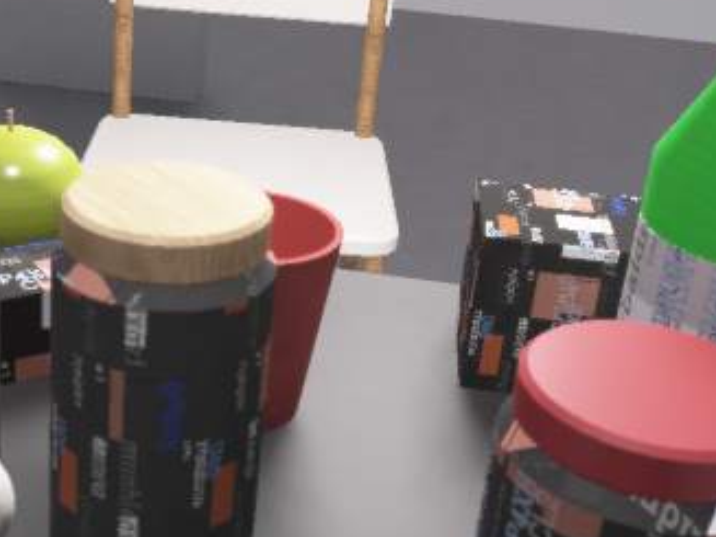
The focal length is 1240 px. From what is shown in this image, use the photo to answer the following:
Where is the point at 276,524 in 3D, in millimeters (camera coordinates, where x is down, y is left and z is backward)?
(89, 28, -433)

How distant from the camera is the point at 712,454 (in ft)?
0.963

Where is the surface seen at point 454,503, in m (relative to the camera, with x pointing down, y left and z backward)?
(0.085, -0.034, -0.457)

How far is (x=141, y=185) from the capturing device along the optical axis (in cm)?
35.7

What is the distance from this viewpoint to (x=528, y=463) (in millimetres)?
313

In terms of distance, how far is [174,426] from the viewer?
347mm

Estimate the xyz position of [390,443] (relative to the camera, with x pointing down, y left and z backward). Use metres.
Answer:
(0.068, -0.012, -0.488)

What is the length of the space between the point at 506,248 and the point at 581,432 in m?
0.212

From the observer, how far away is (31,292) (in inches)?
19.02

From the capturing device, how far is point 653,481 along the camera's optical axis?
0.968ft

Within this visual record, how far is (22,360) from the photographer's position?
1.618 ft

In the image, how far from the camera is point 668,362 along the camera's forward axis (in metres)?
0.331

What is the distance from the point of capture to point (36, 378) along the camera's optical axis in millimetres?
501
